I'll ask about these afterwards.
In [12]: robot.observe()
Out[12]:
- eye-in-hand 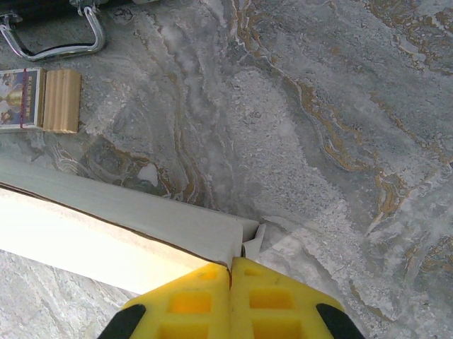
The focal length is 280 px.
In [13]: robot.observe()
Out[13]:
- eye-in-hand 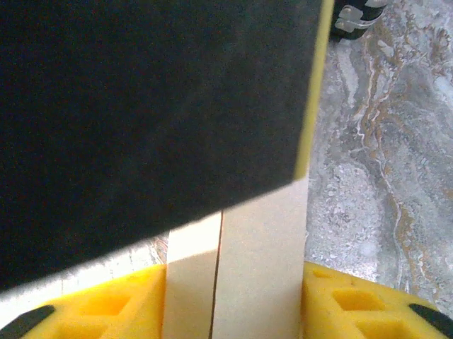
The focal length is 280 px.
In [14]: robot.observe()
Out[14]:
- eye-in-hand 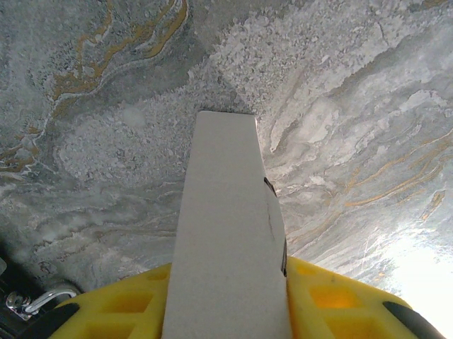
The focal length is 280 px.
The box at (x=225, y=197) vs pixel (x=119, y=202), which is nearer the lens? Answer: the box at (x=225, y=197)
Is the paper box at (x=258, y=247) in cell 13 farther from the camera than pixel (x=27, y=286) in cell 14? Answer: no
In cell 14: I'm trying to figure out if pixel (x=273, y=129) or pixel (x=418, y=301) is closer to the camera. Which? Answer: pixel (x=273, y=129)
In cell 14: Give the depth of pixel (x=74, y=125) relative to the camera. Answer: 5.8 inches
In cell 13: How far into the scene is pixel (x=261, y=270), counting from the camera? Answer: 2.9 inches
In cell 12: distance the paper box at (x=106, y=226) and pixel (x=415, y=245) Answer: 8.2 inches
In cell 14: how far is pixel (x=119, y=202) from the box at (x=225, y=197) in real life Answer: 4.7 inches
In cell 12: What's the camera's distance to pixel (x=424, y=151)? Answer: 8.0 inches
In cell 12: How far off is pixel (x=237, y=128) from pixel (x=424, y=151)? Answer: 5.6 inches
